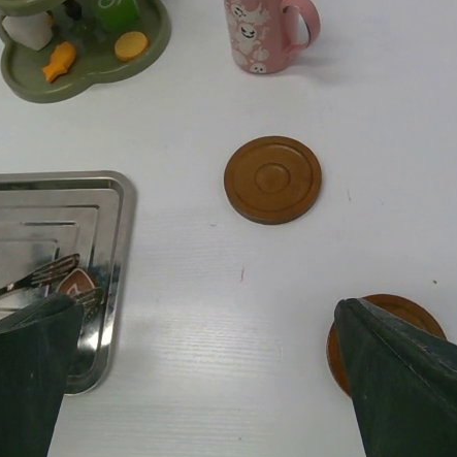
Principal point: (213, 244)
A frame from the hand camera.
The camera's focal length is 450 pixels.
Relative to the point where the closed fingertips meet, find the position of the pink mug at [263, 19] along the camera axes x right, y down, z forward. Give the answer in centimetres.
5.8, -26.6, 33.6
